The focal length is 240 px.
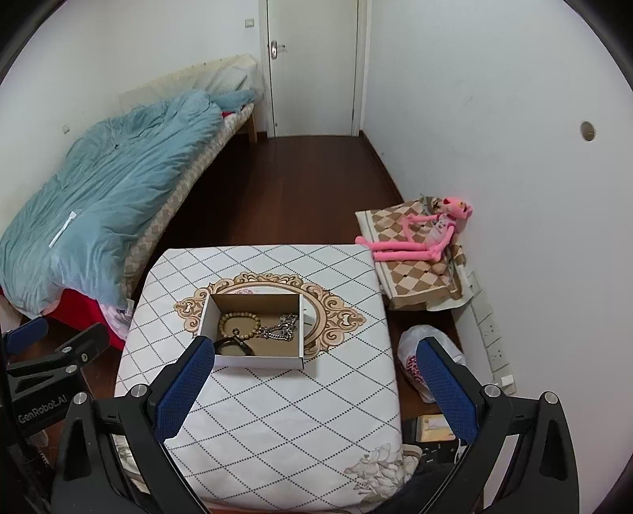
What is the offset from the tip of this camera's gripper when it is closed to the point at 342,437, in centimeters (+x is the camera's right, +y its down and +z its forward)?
(4.3, 23.8, 19.7)

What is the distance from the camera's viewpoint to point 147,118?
127.6cm

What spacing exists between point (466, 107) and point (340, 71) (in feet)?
5.458

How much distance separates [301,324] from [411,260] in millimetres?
617

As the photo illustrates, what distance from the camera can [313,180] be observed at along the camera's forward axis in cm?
164.6

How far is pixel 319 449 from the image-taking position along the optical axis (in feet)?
1.025

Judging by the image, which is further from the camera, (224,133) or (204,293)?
(224,133)

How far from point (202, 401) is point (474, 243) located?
0.890 metres

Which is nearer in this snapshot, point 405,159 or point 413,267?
point 413,267

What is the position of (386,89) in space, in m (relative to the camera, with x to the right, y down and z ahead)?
(0.511, -1.277, 1.335)

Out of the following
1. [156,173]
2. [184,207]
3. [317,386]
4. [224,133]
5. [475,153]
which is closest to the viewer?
[317,386]

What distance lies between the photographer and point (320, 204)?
145.6cm

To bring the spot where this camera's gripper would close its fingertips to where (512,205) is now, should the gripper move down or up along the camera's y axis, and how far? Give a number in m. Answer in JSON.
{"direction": "up", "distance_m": 0.212}

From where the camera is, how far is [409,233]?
924 mm

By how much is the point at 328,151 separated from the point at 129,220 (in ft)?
5.930

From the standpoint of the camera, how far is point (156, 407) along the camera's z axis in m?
0.058

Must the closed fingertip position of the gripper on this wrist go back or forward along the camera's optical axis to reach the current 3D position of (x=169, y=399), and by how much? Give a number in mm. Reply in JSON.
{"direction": "back", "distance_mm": 64}

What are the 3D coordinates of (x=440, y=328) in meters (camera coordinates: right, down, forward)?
(0.504, 0.241, 0.863)

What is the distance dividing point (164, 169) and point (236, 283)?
59.5 cm

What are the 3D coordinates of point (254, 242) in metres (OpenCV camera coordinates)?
(-0.312, -0.137, 1.242)

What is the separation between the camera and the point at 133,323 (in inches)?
17.45

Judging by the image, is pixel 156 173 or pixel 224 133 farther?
pixel 224 133

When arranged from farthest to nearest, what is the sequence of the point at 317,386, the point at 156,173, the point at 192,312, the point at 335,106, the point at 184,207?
the point at 335,106 > the point at 184,207 > the point at 156,173 > the point at 192,312 > the point at 317,386

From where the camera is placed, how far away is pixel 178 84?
1.503 metres

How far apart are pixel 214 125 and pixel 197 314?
113.5 centimetres

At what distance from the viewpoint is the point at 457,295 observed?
2.489 ft

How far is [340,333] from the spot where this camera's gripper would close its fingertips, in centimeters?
33.6
